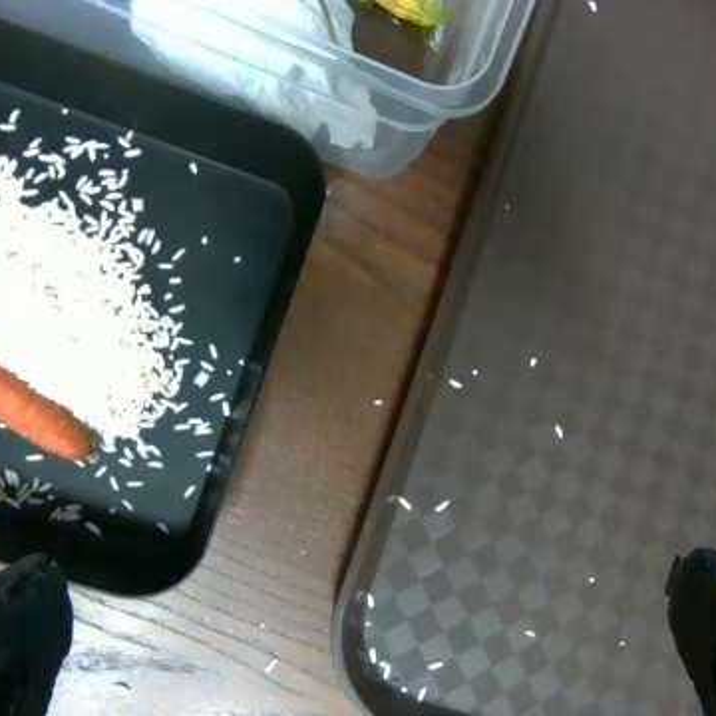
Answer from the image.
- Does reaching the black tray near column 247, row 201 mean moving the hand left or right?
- left
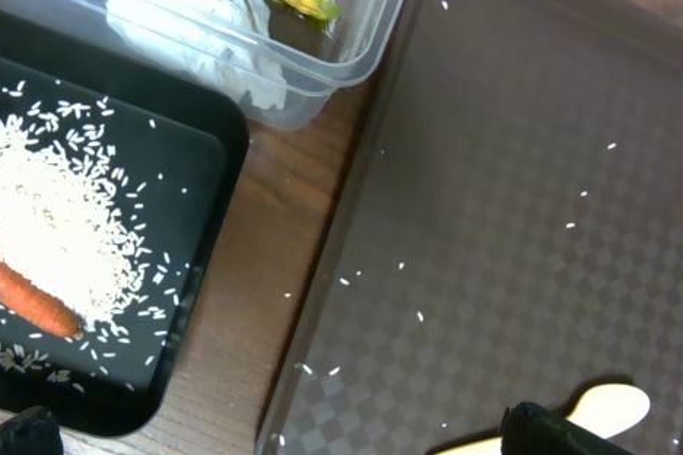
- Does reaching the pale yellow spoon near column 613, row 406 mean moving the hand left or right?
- right
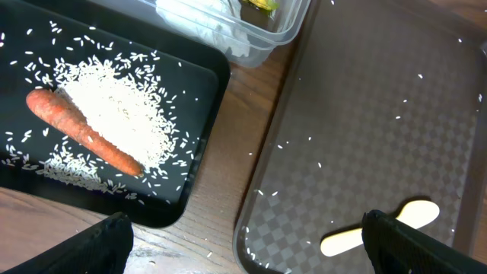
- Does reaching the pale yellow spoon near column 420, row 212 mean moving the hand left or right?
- right
